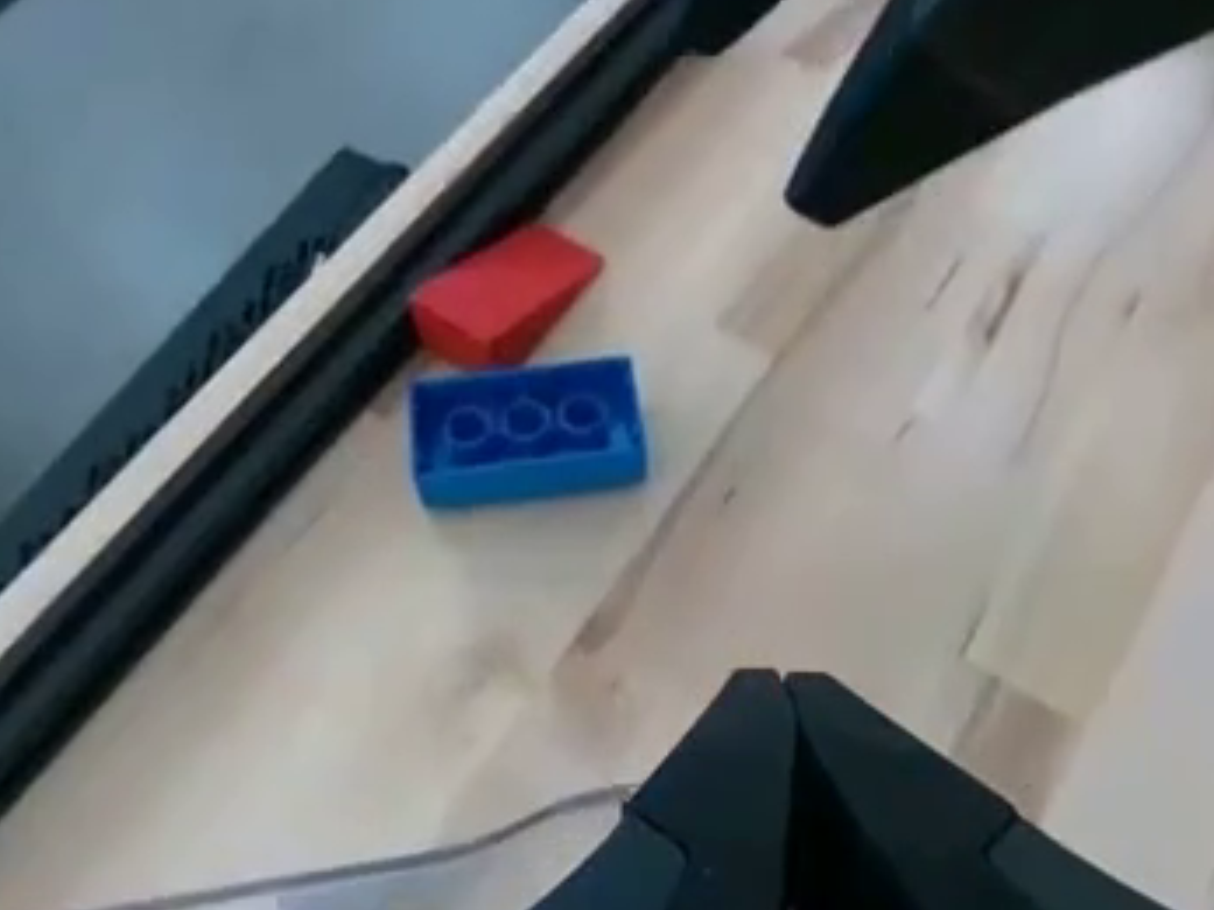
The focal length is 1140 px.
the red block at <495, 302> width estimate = 1.3 in
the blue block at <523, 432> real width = 1.5 in
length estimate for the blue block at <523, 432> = 2.6 in
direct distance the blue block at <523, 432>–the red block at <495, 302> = 1.7 in
